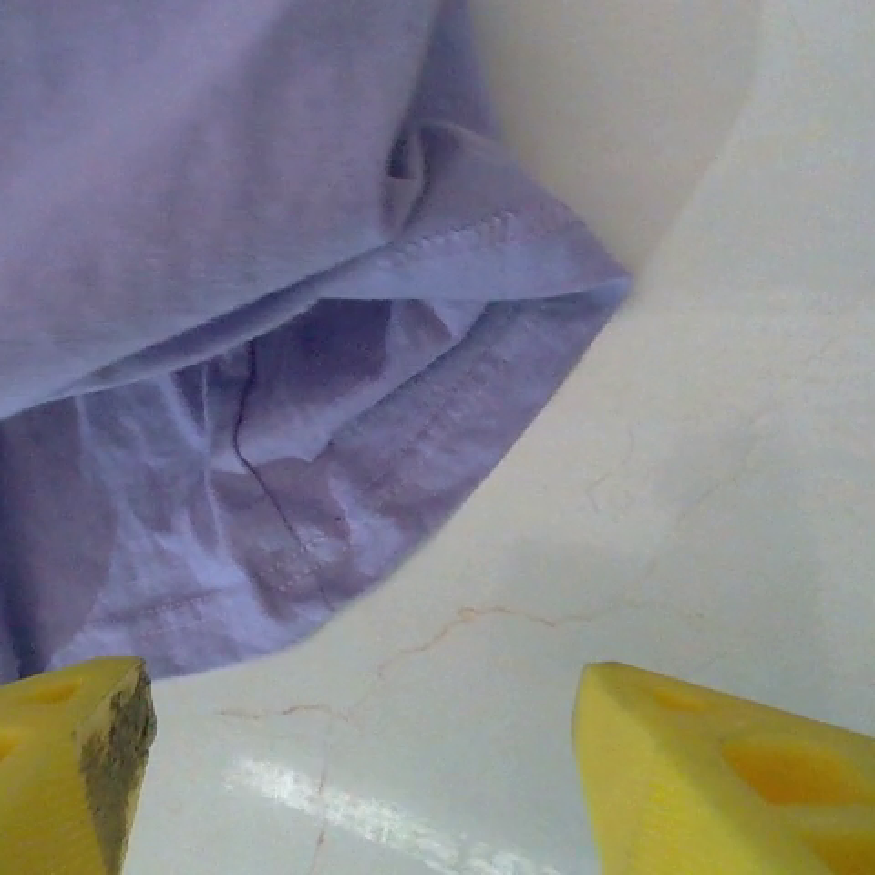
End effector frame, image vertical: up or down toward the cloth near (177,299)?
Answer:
up
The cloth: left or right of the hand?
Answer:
left
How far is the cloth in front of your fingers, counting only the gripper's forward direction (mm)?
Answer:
47 millimeters
